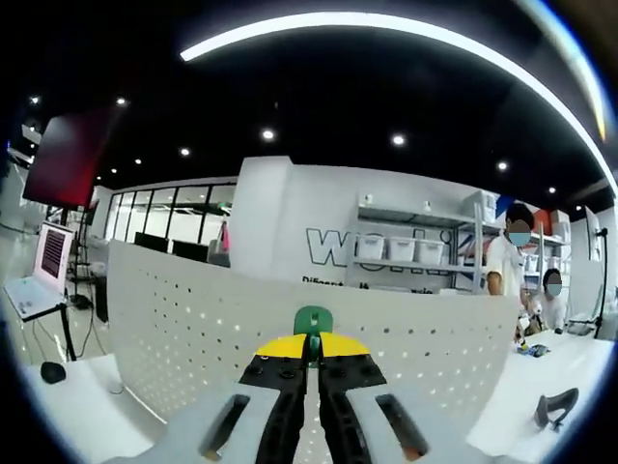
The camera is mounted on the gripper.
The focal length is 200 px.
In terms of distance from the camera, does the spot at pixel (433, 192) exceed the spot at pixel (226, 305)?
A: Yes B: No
A: Yes
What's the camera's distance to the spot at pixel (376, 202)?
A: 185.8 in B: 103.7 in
B: 103.7 in
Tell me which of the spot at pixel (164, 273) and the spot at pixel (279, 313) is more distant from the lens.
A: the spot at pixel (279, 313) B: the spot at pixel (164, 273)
B: the spot at pixel (164, 273)
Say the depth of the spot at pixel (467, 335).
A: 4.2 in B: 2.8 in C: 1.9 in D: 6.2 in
D: 6.2 in
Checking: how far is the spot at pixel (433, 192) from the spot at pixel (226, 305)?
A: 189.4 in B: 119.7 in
B: 119.7 in
